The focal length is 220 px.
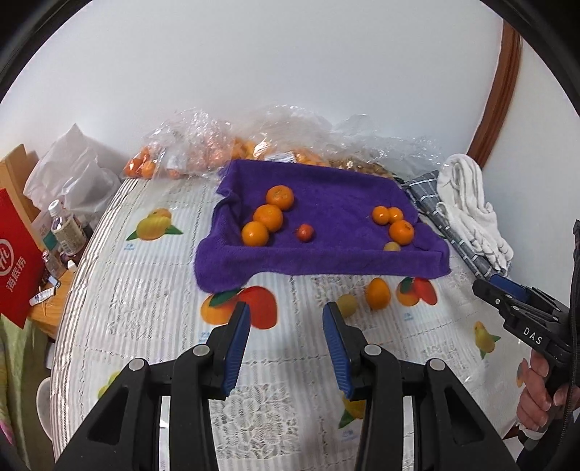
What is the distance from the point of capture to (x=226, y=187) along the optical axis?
305 mm

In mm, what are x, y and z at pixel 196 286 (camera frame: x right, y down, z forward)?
(-103, 40, 238)

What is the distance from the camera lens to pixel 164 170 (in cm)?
33.7

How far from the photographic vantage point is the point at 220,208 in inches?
10.72

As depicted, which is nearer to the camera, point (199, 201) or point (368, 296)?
point (368, 296)

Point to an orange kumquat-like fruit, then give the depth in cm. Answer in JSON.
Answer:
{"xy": [377, 294], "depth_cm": 24.2}

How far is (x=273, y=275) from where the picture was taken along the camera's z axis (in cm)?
26.5

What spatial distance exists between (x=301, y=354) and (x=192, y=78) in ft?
1.723

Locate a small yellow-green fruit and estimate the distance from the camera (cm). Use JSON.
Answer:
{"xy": [347, 305], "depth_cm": 23.2}

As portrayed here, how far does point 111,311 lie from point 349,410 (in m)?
0.276

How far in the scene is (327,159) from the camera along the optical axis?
1.431ft

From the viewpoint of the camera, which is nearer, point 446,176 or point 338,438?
point 338,438

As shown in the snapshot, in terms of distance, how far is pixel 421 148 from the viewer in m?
0.375

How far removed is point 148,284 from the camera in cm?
22.5

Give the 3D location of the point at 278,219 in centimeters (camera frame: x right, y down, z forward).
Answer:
(-1.1, -4.1, 28.9)

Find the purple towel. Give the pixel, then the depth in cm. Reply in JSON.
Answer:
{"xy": [326, 267], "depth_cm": 26.7}

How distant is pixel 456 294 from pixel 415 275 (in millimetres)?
96

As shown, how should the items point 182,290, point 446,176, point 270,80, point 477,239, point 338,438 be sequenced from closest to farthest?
point 338,438
point 182,290
point 477,239
point 270,80
point 446,176

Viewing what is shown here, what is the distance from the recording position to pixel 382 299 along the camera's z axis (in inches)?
9.49

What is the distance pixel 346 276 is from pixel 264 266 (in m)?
0.107
